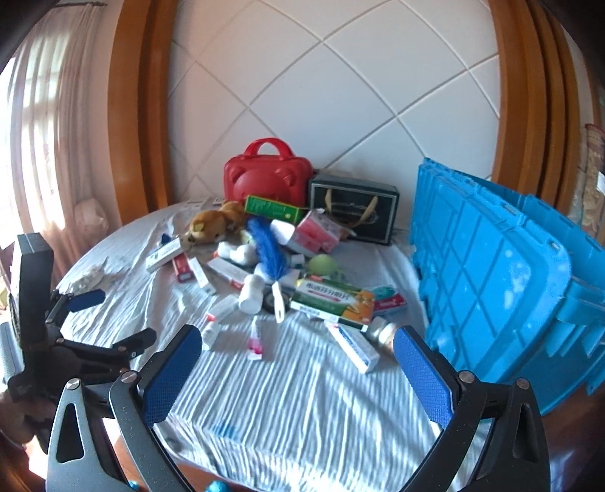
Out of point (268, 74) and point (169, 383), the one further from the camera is point (268, 74).
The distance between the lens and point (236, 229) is 0.72 m.
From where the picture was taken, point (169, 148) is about 0.96 m away.
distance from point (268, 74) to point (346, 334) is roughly 0.96 m
